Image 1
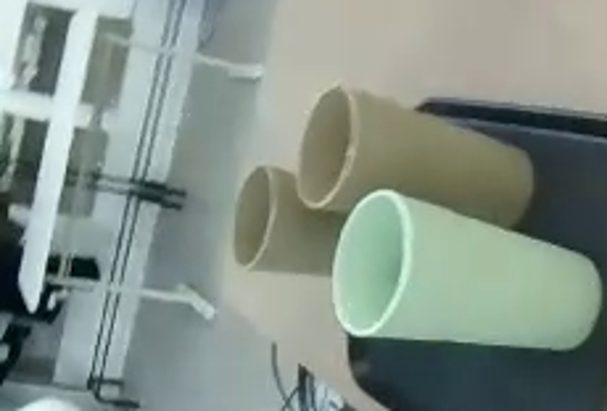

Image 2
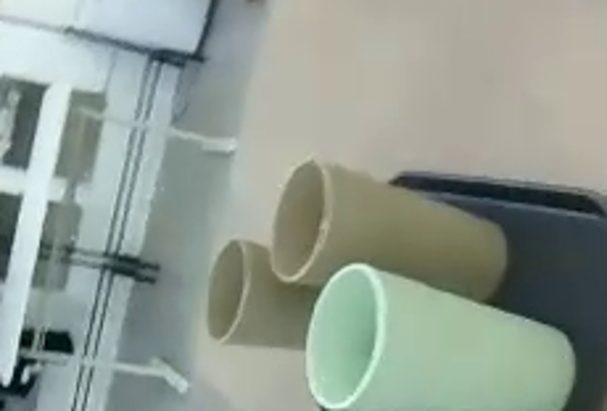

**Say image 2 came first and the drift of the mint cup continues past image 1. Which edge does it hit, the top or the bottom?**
the top

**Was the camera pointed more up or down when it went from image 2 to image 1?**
down

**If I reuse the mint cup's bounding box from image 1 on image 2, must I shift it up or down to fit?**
down

